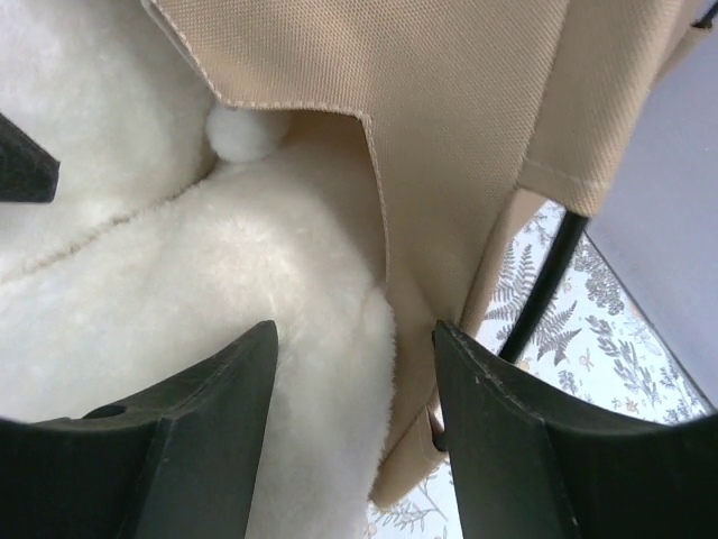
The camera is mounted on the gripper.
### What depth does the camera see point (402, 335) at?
about 16.3 cm

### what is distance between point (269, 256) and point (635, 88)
about 11.9 cm

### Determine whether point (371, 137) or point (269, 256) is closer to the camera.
point (371, 137)

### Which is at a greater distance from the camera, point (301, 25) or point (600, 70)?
point (301, 25)

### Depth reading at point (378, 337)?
about 16.0 cm

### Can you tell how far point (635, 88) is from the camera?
about 8.3 cm

